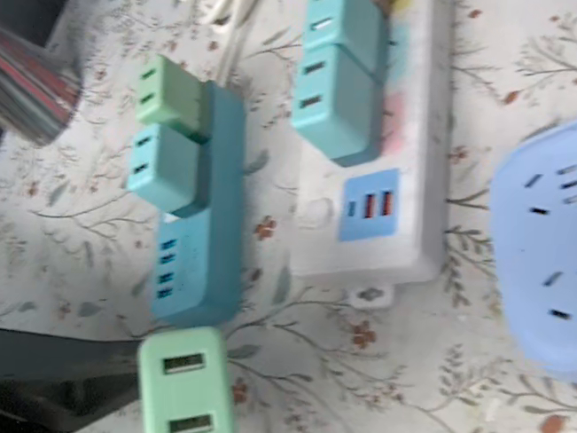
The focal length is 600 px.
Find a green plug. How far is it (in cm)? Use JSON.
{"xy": [186, 373], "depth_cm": 17.7}
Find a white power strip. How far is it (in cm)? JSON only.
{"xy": [369, 209], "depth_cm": 30.1}
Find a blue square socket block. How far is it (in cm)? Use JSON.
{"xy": [346, 18], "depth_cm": 29.4}
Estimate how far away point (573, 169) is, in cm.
24.7
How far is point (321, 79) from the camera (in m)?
0.28
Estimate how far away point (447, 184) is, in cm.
31.0
